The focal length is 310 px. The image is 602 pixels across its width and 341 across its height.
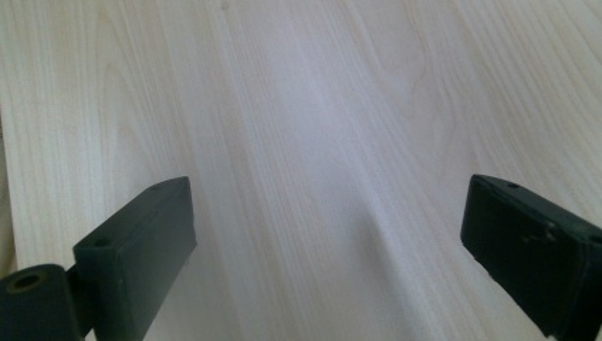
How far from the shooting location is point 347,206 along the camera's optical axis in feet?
0.552

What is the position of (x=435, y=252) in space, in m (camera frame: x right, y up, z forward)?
(0.071, -0.043, 0.162)

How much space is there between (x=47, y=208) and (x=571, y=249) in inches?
9.01

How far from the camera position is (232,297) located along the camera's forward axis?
0.160 metres

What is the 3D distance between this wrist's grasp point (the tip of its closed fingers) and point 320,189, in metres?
0.059

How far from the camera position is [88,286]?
0.062 meters

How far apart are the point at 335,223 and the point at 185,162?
0.301ft

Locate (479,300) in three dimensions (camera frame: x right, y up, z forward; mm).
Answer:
(91, -66, 156)

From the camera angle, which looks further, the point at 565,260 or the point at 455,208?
the point at 455,208

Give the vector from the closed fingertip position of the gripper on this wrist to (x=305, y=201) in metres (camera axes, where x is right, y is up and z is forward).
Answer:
(-0.006, -0.010, 0.057)

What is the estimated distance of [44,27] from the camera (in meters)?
0.199

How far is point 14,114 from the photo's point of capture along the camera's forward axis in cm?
18.7

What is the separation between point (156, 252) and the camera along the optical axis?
75 millimetres

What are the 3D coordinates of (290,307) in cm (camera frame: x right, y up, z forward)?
(-0.5, -7.1, 15.8)

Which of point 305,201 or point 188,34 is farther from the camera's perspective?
point 188,34

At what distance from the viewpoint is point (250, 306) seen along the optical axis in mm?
159

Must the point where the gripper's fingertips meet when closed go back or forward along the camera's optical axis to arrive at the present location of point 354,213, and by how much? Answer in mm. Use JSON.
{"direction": "forward", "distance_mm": 55}

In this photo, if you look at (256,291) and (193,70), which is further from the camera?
(193,70)

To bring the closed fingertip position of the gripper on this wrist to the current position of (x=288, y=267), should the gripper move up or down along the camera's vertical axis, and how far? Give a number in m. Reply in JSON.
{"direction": "down", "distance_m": 0.045}

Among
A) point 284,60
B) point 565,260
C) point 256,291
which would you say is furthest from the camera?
point 284,60

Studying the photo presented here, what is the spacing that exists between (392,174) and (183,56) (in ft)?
0.477

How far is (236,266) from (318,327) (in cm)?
5.2

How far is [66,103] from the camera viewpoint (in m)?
0.188

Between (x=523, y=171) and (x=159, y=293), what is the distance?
186 mm

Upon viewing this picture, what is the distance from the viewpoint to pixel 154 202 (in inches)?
3.10

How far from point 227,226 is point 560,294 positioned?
140 mm

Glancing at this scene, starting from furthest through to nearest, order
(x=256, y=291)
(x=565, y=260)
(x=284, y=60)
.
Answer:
1. (x=284, y=60)
2. (x=256, y=291)
3. (x=565, y=260)
